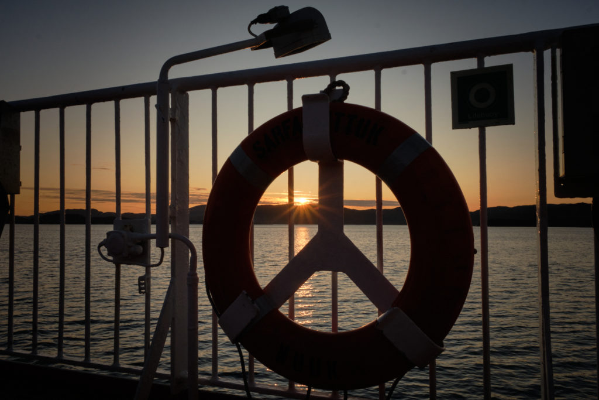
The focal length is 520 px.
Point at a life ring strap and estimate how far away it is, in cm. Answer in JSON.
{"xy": [408, 337], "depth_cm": 118.2}
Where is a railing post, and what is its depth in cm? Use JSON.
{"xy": [179, 229], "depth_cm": 158.6}
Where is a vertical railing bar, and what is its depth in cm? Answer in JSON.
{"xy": [289, 214], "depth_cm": 151.6}
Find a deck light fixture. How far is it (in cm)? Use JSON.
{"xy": [278, 38], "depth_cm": 130.9}
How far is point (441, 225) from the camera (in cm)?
117.7
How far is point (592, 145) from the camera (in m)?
1.219
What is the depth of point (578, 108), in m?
1.235
